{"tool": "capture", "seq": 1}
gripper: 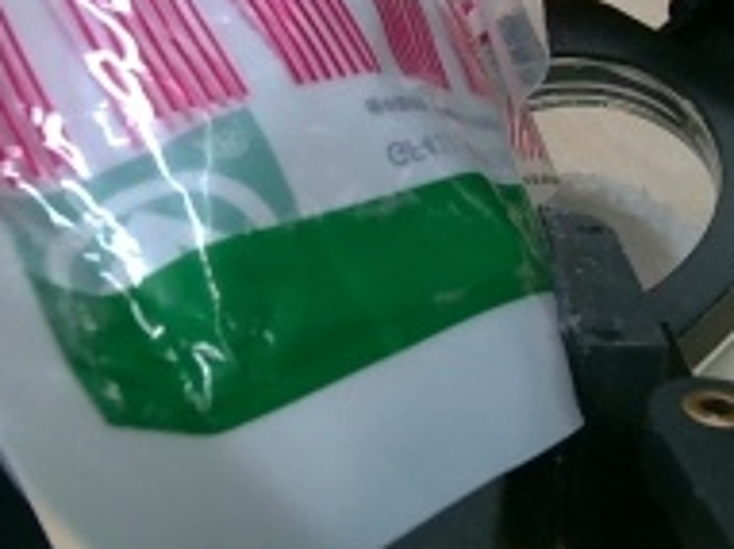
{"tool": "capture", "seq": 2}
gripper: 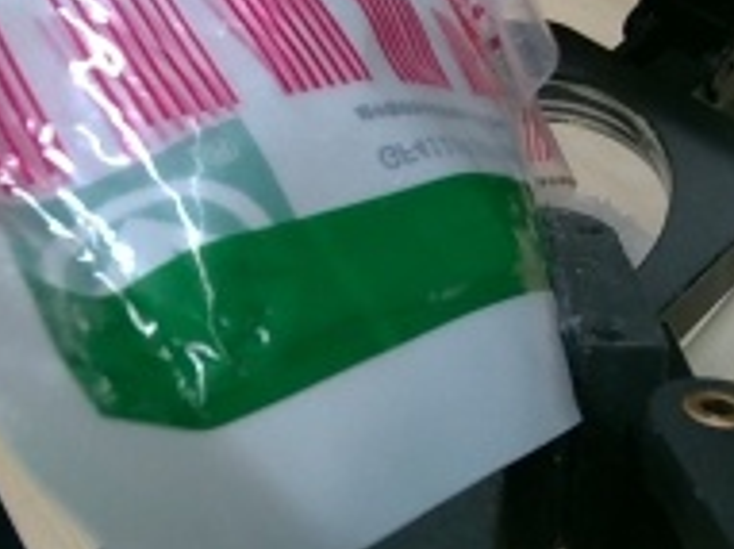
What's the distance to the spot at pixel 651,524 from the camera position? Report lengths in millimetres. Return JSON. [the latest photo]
{"result_mm": 76}
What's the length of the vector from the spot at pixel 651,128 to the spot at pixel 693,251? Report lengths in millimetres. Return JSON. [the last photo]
{"result_mm": 28}
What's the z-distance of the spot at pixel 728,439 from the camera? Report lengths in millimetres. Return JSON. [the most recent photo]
{"result_mm": 67}
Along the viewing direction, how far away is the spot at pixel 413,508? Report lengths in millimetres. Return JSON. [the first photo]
{"result_mm": 62}
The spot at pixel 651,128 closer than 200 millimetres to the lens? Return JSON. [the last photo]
{"result": true}
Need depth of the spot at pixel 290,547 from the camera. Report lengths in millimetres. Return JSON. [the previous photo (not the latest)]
{"result_mm": 58}
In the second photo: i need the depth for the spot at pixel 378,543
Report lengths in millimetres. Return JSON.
{"result_mm": 60}
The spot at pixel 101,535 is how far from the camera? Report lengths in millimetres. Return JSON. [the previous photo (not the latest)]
{"result_mm": 59}
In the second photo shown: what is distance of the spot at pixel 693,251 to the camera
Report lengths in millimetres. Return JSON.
{"result_mm": 128}
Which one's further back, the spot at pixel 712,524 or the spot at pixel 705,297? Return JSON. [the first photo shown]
{"result": "spot at pixel 705,297"}
